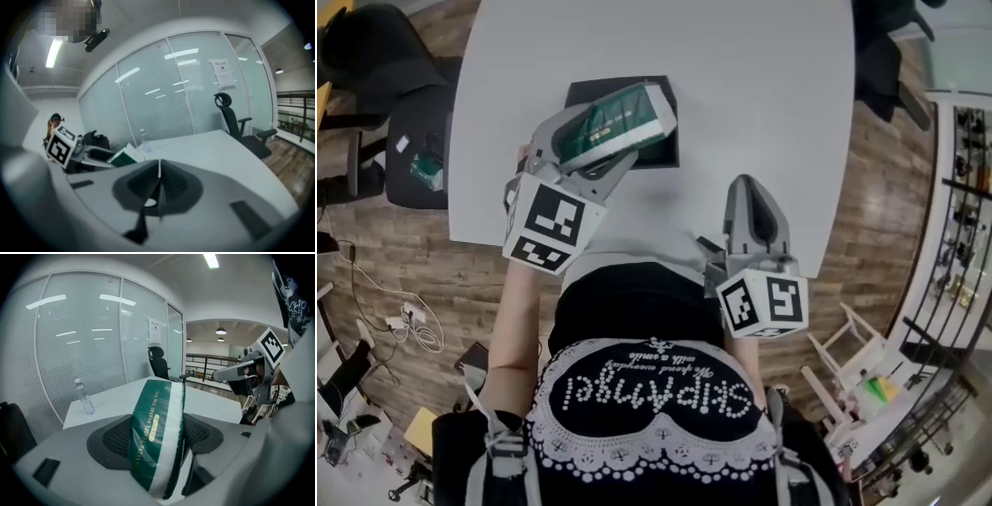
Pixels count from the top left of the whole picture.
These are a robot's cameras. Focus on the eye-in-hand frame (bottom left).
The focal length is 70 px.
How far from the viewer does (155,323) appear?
1.228 metres

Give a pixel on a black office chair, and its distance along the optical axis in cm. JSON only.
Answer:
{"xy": [159, 362], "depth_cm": 97.2}

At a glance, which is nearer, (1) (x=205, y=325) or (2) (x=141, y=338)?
(2) (x=141, y=338)

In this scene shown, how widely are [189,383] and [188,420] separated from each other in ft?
8.689

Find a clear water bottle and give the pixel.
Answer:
[84,397]

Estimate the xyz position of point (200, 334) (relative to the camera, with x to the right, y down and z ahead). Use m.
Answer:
(2.574, -2.592, 3.496)

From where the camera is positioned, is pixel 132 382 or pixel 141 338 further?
pixel 141 338

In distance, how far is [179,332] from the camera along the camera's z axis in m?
1.937

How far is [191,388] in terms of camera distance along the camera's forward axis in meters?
0.634

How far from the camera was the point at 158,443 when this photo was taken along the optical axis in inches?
2.44

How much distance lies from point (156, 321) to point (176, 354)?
3.525 feet

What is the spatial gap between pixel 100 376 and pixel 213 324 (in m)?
4.668

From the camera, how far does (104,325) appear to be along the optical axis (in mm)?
685

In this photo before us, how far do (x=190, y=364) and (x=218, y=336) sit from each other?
2.307m

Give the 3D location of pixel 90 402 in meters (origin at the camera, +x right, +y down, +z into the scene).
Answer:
(-0.409, 0.147, 0.365)

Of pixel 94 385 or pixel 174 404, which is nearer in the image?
pixel 174 404

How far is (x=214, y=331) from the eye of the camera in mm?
2773

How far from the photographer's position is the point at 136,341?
106.7cm

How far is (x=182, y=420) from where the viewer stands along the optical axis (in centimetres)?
7.8
